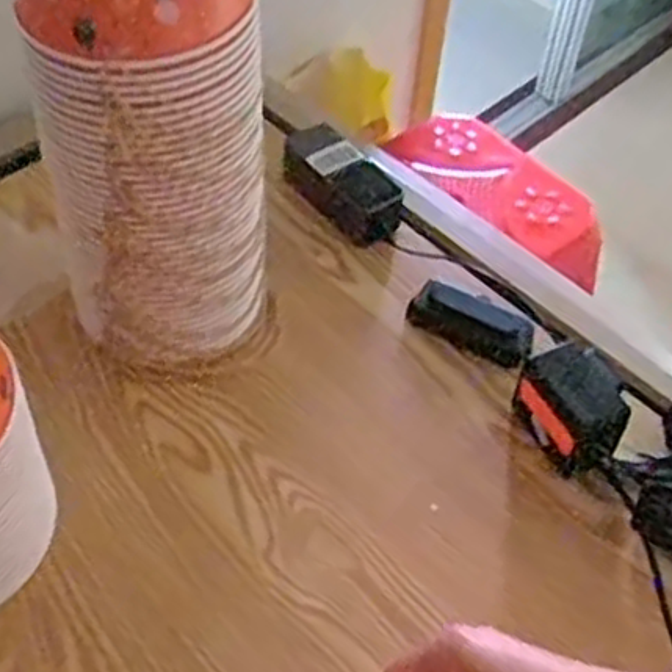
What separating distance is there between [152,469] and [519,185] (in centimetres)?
68.0

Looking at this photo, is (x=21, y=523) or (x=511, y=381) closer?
(x=21, y=523)

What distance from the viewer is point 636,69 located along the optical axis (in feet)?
8.686

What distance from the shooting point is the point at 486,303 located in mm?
839

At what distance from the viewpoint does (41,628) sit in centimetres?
65.6

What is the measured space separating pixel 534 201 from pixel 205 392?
1.946ft

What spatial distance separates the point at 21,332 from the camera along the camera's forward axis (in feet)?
2.617

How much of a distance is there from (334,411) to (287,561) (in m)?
0.133

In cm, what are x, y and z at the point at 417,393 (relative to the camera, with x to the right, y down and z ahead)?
(6.6, 4.7, 79.1)

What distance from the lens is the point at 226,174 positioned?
0.661m

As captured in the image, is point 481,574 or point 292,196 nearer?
point 481,574

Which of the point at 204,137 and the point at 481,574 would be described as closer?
the point at 204,137

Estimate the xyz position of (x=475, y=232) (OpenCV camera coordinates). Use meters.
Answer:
(0.134, -0.101, 0.924)

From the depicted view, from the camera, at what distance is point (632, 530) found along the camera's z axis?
0.723 metres

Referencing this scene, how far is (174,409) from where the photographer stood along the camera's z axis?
0.768m

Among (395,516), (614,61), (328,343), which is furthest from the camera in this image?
(614,61)

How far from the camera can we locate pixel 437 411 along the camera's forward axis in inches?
30.75

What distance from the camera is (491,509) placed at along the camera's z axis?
732 mm

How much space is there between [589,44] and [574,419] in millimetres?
2018

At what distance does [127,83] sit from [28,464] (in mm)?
287

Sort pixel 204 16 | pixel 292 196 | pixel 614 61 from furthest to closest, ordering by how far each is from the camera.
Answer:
pixel 614 61 → pixel 292 196 → pixel 204 16

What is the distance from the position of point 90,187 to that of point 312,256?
0.275 meters

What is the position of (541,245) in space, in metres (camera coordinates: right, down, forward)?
(0.254, -0.114, 1.191)
